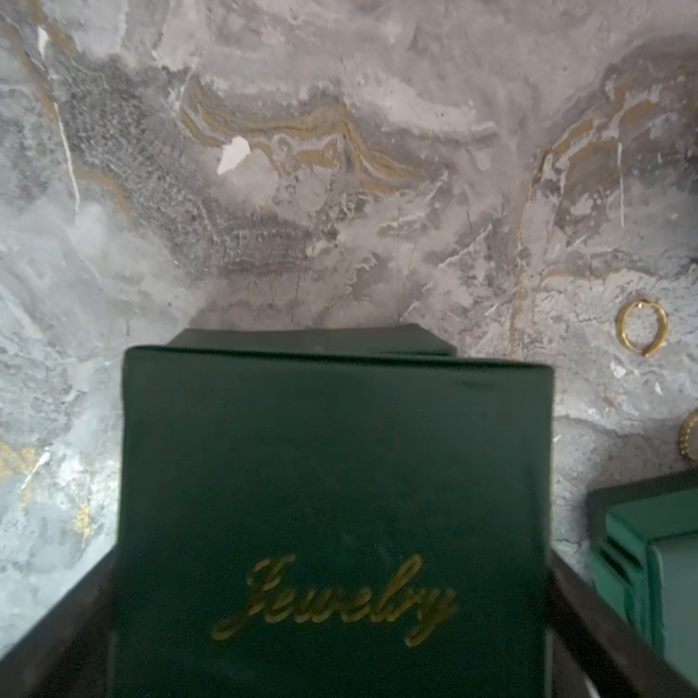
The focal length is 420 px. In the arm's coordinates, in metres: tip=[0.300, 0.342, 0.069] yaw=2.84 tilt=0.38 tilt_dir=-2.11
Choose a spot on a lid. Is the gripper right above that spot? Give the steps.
Lid: at (333, 498)
Spot straight below the gripper: (334, 556)
Gap right in the picture: about -0.003 m
Gap up in the picture: about 0.023 m
Picture right, in the arm's axes = (cos(yaw), sin(yaw)) = (cos(2.84), sin(2.84)) = (-0.955, 0.297)
Picture up, in the arm's axes = (-sin(yaw), cos(yaw)) = (-0.297, -0.955)
Move = gap right * picture right + gap up * picture up = -0.003 * (-0.955, 0.297) + 0.023 * (-0.297, -0.955) = (-0.004, -0.023) m
New position = tip + move = (0.300, 0.342) + (-0.004, -0.023) = (0.296, 0.319) m
Distance to move = sqrt((-0.004)^2 + (-0.023)^2) = 0.023 m
Lined up (within 0.02 m)? 0.023 >= 0.02, so no
